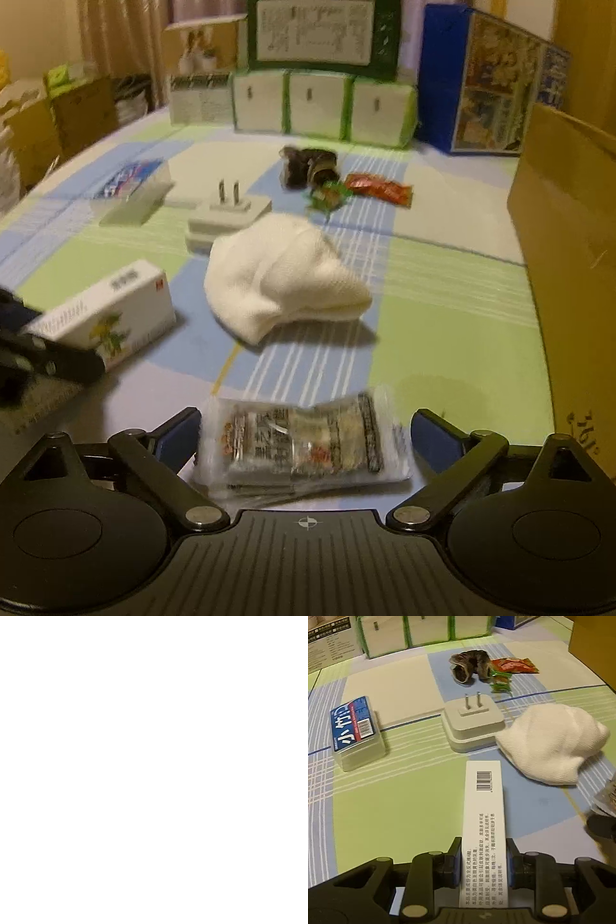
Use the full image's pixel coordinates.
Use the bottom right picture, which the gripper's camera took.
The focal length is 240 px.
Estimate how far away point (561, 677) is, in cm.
34.2
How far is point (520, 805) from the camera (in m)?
0.211
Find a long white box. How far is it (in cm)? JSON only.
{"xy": [483, 825], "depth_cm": 14.1}
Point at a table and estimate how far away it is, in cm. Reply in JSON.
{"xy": [380, 812], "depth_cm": 20.1}
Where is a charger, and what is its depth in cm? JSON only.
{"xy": [474, 719], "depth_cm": 23.6}
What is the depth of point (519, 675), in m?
0.334
